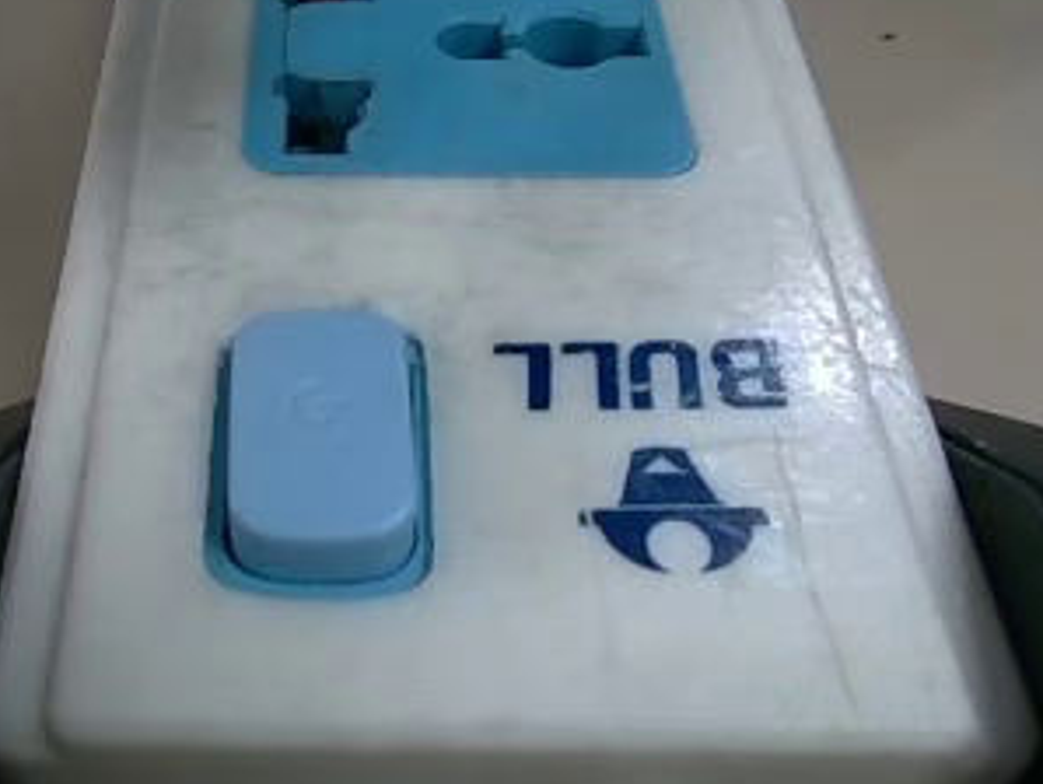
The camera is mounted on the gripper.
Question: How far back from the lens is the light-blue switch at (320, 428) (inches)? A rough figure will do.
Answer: Close to 3 inches.

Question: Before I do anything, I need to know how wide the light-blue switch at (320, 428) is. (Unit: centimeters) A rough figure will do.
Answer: Somewhere near 1 centimeter.

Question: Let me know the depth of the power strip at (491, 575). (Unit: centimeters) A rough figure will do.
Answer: Estimated at 8 centimeters.

